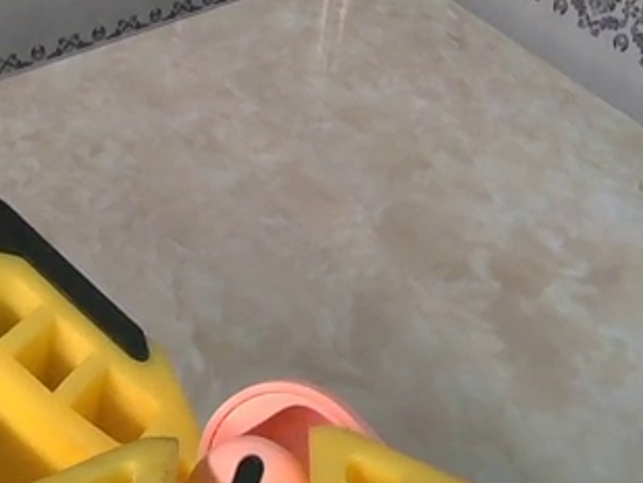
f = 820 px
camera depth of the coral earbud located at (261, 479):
3.4 in.
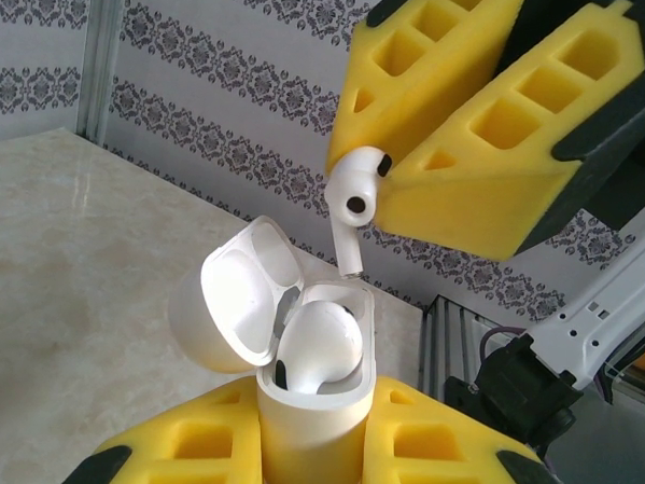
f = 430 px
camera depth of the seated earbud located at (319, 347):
2.9 in.
